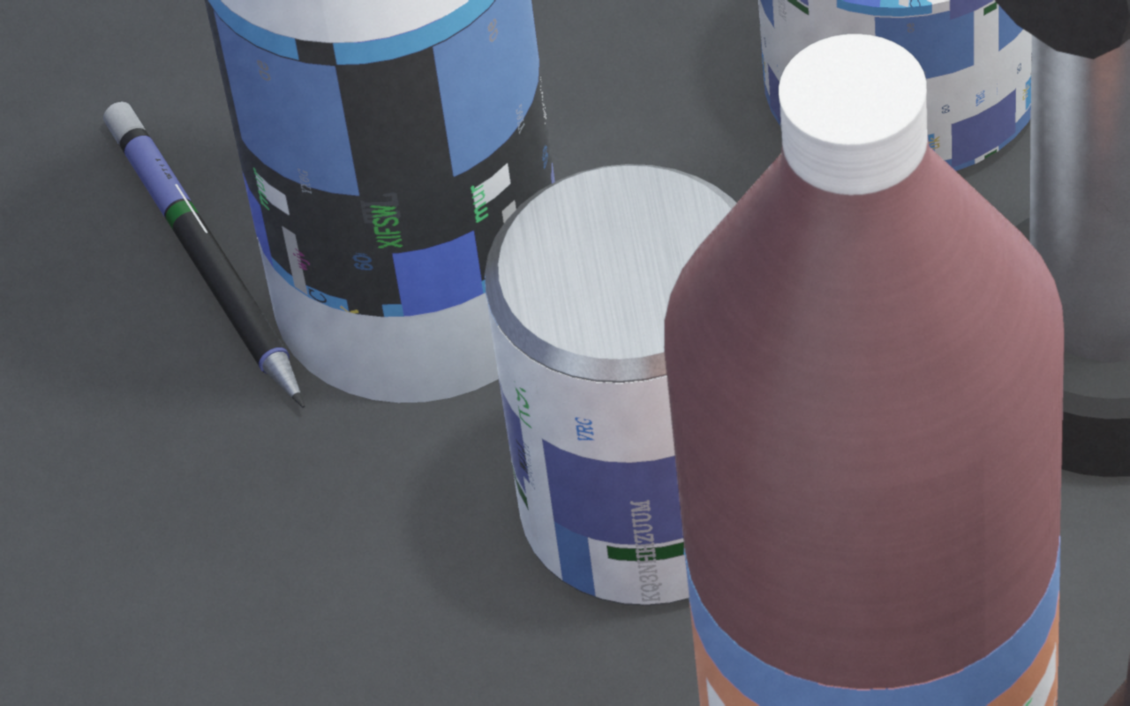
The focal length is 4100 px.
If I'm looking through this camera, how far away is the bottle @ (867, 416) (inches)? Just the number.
34.2
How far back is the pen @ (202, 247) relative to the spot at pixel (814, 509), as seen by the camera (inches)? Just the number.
13.5
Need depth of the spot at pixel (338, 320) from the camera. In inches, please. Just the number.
46.1
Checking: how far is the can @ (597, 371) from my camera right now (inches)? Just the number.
41.7
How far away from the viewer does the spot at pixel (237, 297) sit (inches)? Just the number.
47.8
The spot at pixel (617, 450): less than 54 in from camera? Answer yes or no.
Yes.
